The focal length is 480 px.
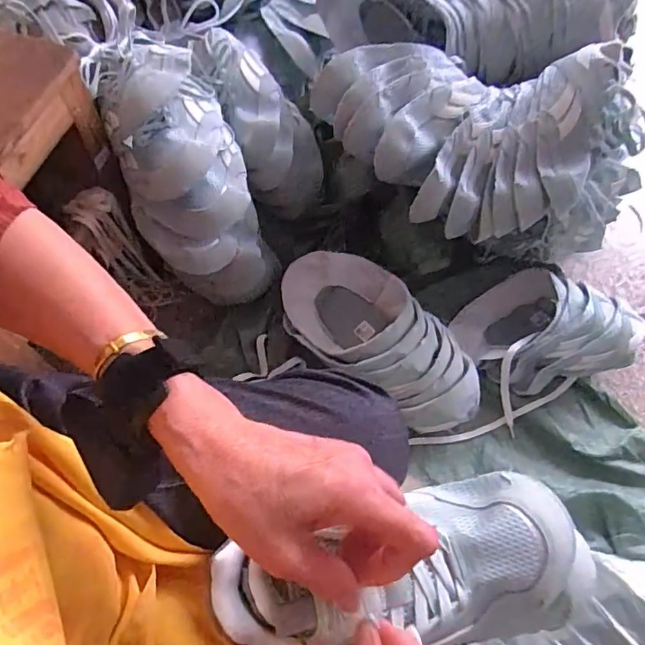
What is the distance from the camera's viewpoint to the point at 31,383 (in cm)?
35.8

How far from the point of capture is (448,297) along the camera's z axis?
0.91 m

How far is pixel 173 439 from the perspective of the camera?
0.810 ft

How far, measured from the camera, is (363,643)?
10.42 inches

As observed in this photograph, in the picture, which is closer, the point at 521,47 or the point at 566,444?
the point at 521,47

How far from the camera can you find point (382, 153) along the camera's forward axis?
623 millimetres

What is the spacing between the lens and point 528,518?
1.075 ft

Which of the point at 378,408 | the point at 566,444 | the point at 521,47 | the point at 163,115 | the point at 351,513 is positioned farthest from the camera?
the point at 566,444

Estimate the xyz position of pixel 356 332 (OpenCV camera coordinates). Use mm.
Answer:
(54, 16, 764)

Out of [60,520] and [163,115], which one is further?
[163,115]

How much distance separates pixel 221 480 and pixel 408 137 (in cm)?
51.0

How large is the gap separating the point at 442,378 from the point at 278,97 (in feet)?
1.61

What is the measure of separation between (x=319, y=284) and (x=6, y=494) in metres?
0.60

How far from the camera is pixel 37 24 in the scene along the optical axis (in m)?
0.65

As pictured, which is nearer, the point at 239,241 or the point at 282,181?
the point at 239,241

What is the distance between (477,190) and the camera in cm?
64.3

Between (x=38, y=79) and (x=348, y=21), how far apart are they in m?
0.49

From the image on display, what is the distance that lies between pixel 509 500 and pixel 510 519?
0.01m

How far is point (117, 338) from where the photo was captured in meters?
0.26

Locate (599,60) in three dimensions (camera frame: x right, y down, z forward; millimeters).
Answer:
(351, -333, 615)

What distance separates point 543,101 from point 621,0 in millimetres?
176

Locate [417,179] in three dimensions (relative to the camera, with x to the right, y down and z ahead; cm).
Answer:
(13.2, -19.9, 67.4)

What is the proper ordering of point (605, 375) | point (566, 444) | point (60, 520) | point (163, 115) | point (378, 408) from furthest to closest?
point (605, 375)
point (566, 444)
point (163, 115)
point (378, 408)
point (60, 520)
